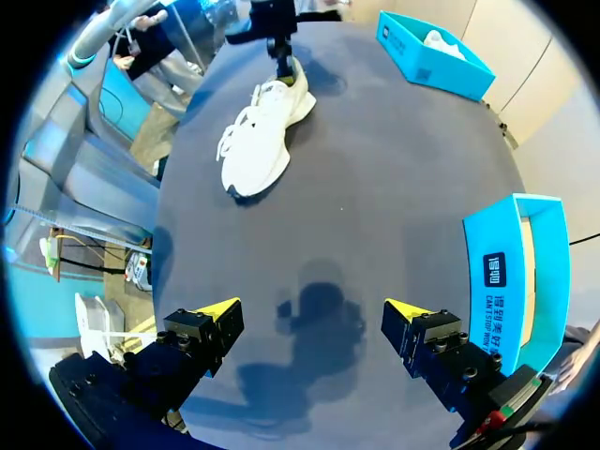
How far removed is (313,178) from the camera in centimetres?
33.6

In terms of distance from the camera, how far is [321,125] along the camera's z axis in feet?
1.19

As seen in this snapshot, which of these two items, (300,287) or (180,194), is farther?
(180,194)

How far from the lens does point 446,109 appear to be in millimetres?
367

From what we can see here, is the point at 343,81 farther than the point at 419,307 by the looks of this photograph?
Yes

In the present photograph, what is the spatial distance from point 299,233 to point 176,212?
0.27 metres

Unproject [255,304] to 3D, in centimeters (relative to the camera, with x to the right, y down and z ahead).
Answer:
(-9.4, 12.0, 29.6)

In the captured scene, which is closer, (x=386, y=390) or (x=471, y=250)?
(x=386, y=390)

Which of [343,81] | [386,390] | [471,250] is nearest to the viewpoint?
[386,390]

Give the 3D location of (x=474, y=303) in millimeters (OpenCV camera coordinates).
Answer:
(299, 135, 256)

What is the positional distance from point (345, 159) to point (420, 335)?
0.33m

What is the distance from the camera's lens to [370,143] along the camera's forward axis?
347 mm

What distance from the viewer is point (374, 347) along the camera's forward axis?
270 millimetres

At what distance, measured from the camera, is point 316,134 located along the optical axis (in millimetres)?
356

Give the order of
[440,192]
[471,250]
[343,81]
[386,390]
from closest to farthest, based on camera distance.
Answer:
[386,390], [471,250], [440,192], [343,81]

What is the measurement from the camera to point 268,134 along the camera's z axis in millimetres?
296

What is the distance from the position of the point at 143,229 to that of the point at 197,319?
0.86m

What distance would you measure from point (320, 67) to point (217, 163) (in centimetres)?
38.5

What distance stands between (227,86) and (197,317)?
602mm

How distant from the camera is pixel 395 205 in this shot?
31.8cm

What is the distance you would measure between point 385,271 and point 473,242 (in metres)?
0.18

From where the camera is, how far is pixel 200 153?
365 mm

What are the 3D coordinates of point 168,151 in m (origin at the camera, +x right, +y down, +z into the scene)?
(-1.316, -0.719, 1.325)
